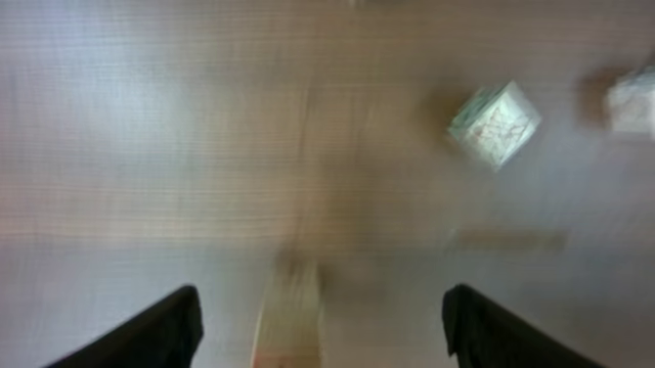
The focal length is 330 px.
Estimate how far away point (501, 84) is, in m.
0.21
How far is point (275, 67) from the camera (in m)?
0.19
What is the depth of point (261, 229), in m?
0.21
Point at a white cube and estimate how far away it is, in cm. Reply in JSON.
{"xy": [496, 121], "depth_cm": 17.9}
